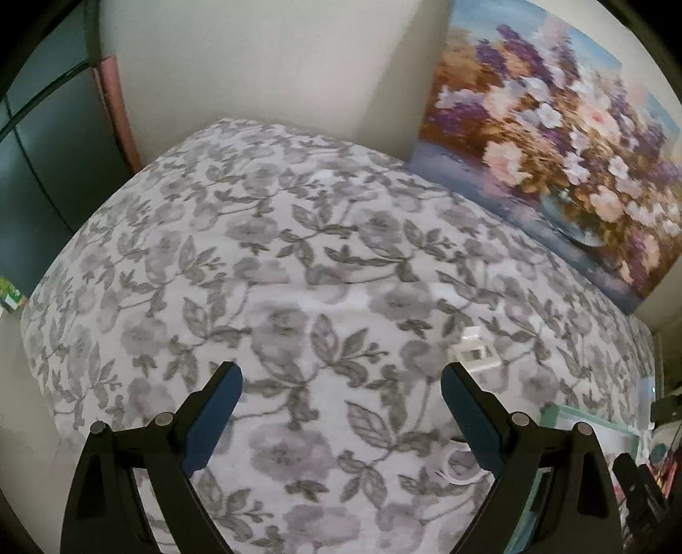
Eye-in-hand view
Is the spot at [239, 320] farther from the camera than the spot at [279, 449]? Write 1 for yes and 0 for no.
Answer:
1
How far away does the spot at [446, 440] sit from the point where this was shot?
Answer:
Roughly 0.212 metres.
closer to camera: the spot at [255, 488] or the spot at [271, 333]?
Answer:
Closer: the spot at [255, 488]
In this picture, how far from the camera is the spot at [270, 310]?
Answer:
Roughly 0.266 metres.
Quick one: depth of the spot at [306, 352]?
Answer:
0.250 metres.
